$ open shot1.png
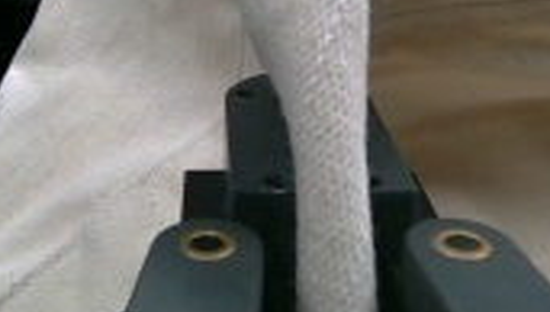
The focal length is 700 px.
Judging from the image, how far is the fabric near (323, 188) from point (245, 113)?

2.5 cm

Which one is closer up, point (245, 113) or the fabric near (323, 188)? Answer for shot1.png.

The fabric near (323, 188)

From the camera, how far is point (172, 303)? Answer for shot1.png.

6.5 cm

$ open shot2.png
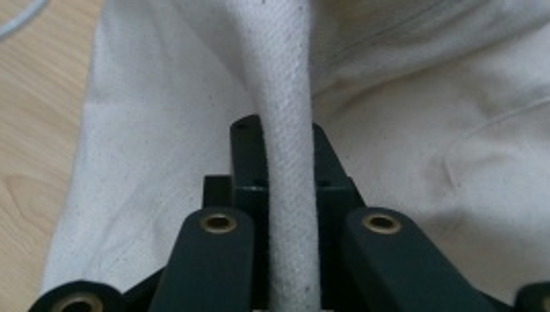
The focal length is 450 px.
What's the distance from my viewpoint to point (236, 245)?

6.8 cm

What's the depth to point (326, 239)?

8.2 cm

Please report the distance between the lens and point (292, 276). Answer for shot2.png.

7.8 cm

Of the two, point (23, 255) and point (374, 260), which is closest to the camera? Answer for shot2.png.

Point (374, 260)

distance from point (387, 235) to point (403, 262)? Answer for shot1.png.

0.8 cm

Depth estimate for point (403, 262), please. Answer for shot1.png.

7.5 cm

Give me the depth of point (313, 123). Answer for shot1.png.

8.1 cm

